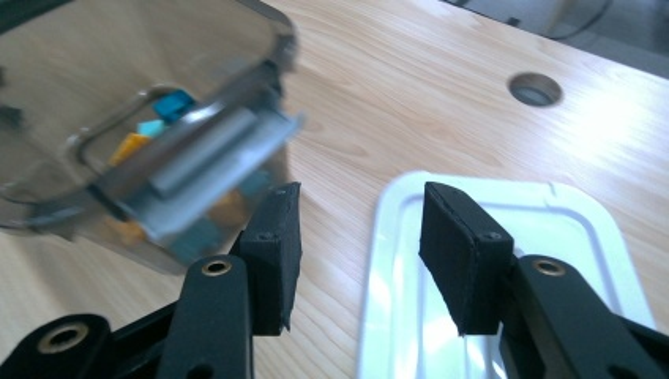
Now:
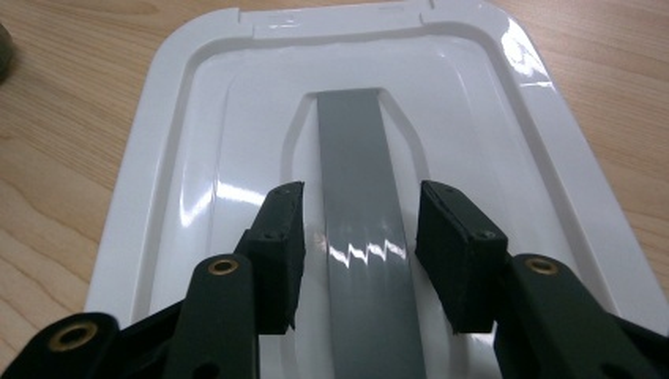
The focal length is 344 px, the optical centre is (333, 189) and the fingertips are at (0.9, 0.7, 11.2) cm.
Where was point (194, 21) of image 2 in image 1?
[403, 175]
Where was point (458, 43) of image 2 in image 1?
[568, 221]
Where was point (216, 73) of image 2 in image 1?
[416, 213]
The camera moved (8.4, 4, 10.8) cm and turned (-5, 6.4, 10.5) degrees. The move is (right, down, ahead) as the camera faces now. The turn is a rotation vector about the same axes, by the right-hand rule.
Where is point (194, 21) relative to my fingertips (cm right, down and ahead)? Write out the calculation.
In image 1: (403, 175)
Lens distortion: small
With the camera's turn undone = (403, 175) rotated by (5, -6.4, -10.5) degrees = (358, 136)
Shift in x = 358 - 194 = 164 px
Pixels from centre = 358 - 333 = 25 px
Depth = (focal length × move right - pixels from centre × move ahead) / shift = (344 × 8.4 - 25 × 10.8) / 164 = (2889.6 - 270) / 164 = 2619.6 / 164 = 16.0 cm
Right of the camera = (x - centre x) × depth / focal length = (194 - 333) × 16.0 / 344 = -6.5 cm
Down from the camera = (y - centre y) × depth / focal length = (21 - 189) × 16.0 / 344 = -7.8 cm
Offset = (right, down, depth) - fingertips = (-6.5, -7.8, 16.0) - (0.9, 0.7, 11.2) = (-7.4, -8.5, 4.8) cm
If I closed now, would that point be between the fingertips? no
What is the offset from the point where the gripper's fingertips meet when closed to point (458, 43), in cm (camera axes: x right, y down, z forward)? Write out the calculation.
In image 1: (568, 221)
Lens distortion: small
With the camera's turn undone = (568, 221) rotated by (5, -6.4, -10.5) degrees = (515, 153)
Shift in y = 153 - 43 = 110 px
Pixels from centre = 153 - 189 = -36 px
Depth = (focal length × move down - pixels from centre × move ahead) / shift = (344 × 4 - (-36) × 10.8) / 110 = (1376 - (-388.8)) / 110 = 1764.8 / 110 = 16.0 cm
Right of the camera = (x - centre x) × depth / focal length = (458 - 333) × 16.0 / 344 = 5.8 cm
Down from the camera = (y - centre y) × depth / focal length = (43 - 189) × 16.0 / 344 = -6.8 cm
Offset = (right, down, depth) - fingertips = (5.8, -6.8, 16.0) - (0.9, 0.7, 11.2) = (4.9, -7.5, 4.8) cm
If I closed now, would that point be between the fingertips? no
